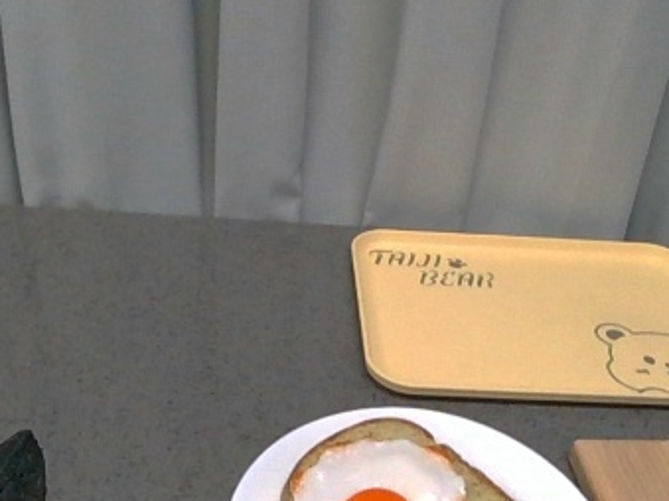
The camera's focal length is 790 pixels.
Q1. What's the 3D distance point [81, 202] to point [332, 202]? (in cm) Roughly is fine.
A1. Close to 24cm.

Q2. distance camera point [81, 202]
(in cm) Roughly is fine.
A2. It's about 76cm away.

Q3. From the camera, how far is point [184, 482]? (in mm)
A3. Depth: 455mm.

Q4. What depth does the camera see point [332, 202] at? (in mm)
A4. The camera is 763mm from point [332, 202].

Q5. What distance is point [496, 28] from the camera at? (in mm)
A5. Around 673mm.

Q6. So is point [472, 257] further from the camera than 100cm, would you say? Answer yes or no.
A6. No.

